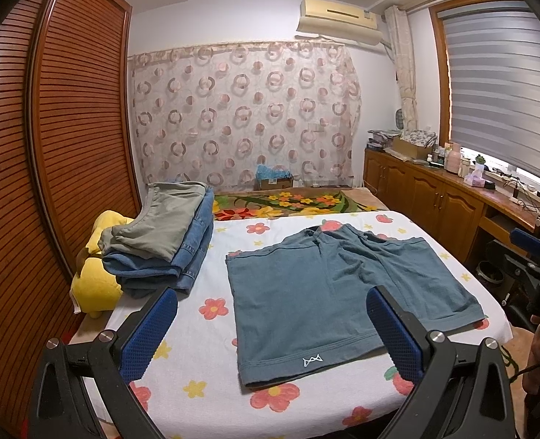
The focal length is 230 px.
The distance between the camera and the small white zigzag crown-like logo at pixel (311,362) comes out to 8.1 inches.
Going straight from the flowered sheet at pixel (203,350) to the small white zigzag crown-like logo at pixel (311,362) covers 4.9 inches.
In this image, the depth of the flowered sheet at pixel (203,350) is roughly 9.0 inches.
